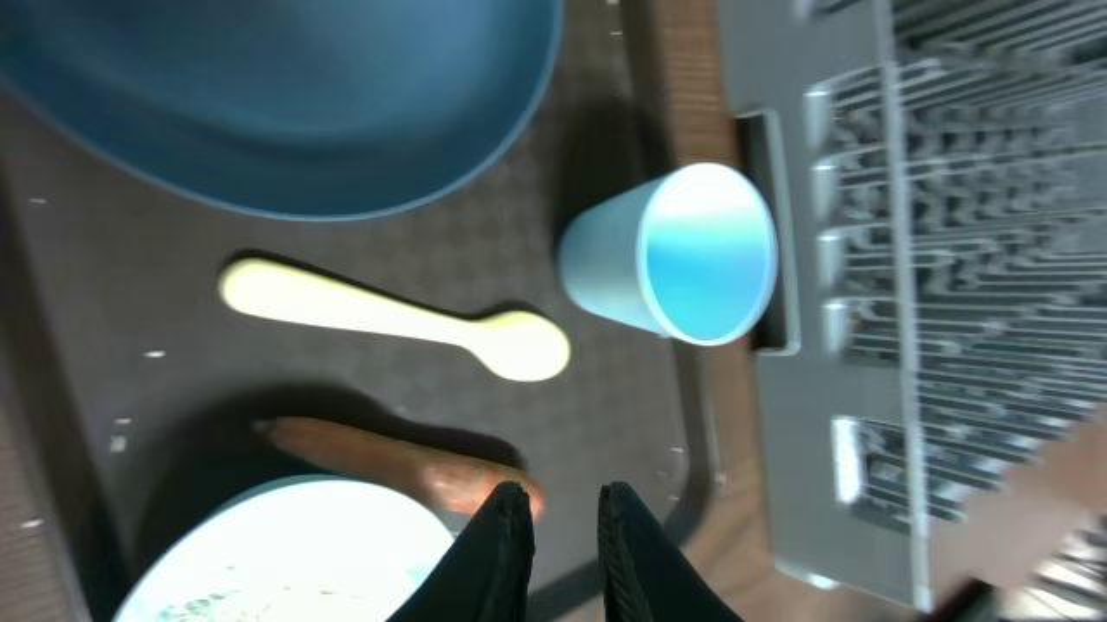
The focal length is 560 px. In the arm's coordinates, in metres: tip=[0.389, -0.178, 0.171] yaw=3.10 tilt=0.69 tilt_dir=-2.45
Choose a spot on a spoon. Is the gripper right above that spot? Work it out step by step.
Spoon: pixel (516, 342)
Spot straight below the gripper: (346, 382)
Gap right in the picture ≈ 0.078 m
Gap up in the picture ≈ 0.016 m
Picture right, in the arm's axes = (cos(yaw), sin(yaw)) = (cos(3.10), sin(3.10)) = (-0.999, 0.042)
Picture up, in the arm's axes = (-sin(yaw), cos(yaw)) = (-0.042, -0.999)
Move = gap right × picture right + gap up × picture up = 0.078 × (-0.999, 0.042) + 0.016 × (-0.042, -0.999) = (-0.079, -0.013) m
Target = tip + move = (0.389, -0.178) + (-0.079, -0.013) = (0.310, -0.191) m
Distance to move = √((-0.079)² + (-0.013)²) = 0.080 m
Lined up (within 0.02 m)? 0.080 ≥ 0.02, so no
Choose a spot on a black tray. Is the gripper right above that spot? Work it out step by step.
Black tray: pixel (144, 374)
Spot straight below the gripper: (346, 382)
Gap right in the picture ≈ -0.072 m
Gap up in the picture ≈ 0.008 m
Picture right, in the arm's axes = (cos(yaw), sin(yaw)) = (cos(3.10), sin(3.10)) = (-0.999, 0.042)
Picture up, in the arm's axes = (-sin(yaw), cos(yaw)) = (-0.042, -0.999)
Move = gap right × picture right + gap up × picture up = -0.072 × (-0.999, 0.042) + 0.008 × (-0.042, -0.999) = (0.072, -0.011) m
Target = tip + move = (0.389, -0.178) + (0.072, -0.011) = (0.461, -0.189) m
Distance to move = √(0.072² + (-0.011)²) = 0.073 m
Lined up (within 0.02 m)? 0.073 ≥ 0.02, so no
